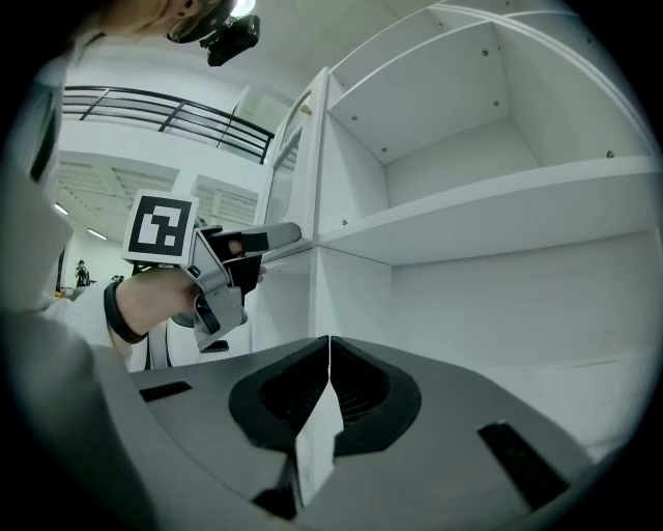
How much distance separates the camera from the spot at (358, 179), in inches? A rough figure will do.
Approx. 12 in.
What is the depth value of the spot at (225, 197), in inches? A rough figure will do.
Approx. 76 in.
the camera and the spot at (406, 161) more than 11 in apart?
Yes.
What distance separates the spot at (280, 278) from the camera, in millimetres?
Approx. 444 mm.
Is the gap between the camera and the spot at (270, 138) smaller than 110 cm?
No.
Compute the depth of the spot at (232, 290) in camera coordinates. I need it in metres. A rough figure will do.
Approx. 0.16 m.
